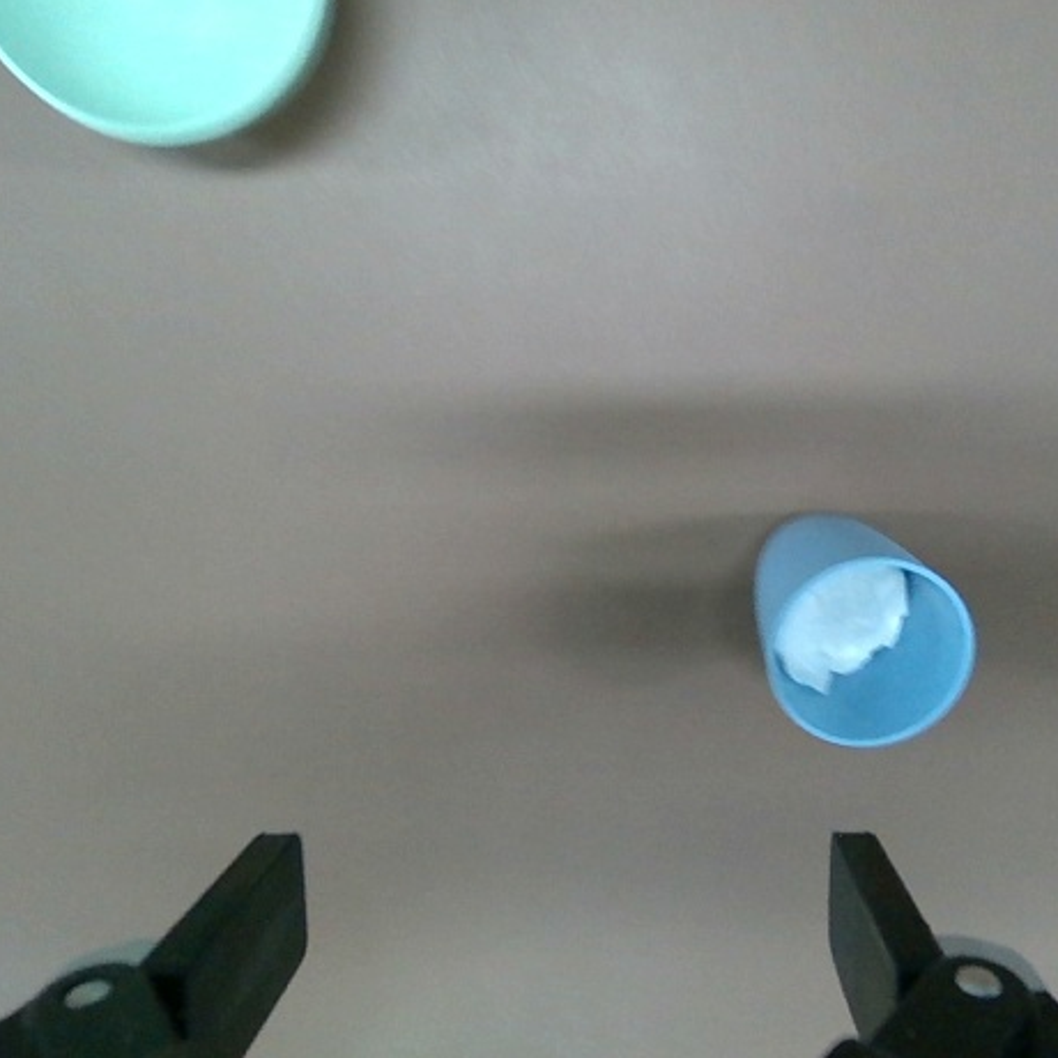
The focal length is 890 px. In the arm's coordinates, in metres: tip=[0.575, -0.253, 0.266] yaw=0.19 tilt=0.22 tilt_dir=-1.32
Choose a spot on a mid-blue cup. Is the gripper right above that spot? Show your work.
Mid-blue cup: at (907, 688)
Where the gripper would land: (594, 476)
Gap right in the image: about 0.128 m
Gap up in the image: about -0.074 m
Image right, in the arm's axes = (cos(yaw), sin(yaw)) = (cos(0.19), sin(0.19)) = (0.982, 0.189)
Image up, in the arm's axes = (-sin(yaw), cos(yaw)) = (-0.189, 0.982)
Move = gap right * image right + gap up * image up = 0.128 * (0.982, 0.189) + (-0.074) * (-0.189, 0.982) = (0.140, -0.048) m
New position = tip + move = (0.575, -0.253) + (0.140, -0.048) = (0.715, -0.301) m
Length of the move = sqrt(0.140^2 + (-0.048)^2) = 0.148 m
Lined up (within 0.02 m)? 0.148 >= 0.02, so no
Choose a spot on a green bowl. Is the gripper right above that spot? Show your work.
Green bowl: at (150, 47)
Where the gripper would land: (594, 476)
Gap right in the image: about -0.170 m
Gap up in the image: about 0.183 m
Image right, in the arm's axes = (cos(yaw), sin(yaw)) = (cos(0.19), sin(0.19)) = (0.982, 0.189)
Image up, in the arm's axes = (-sin(yaw), cos(yaw)) = (-0.189, 0.982)
Move = gap right * image right + gap up * image up = -0.170 * (0.982, 0.189) + 0.183 * (-0.189, 0.982) = (-0.202, 0.148) m
New position = tip + move = (0.575, -0.253) + (-0.202, 0.148) = (0.373, -0.105) m
Length of the move = sqrt((-0.202)^2 + 0.148^2) = 0.250 m
Lined up (within 0.02 m)? 0.250 >= 0.02, so no
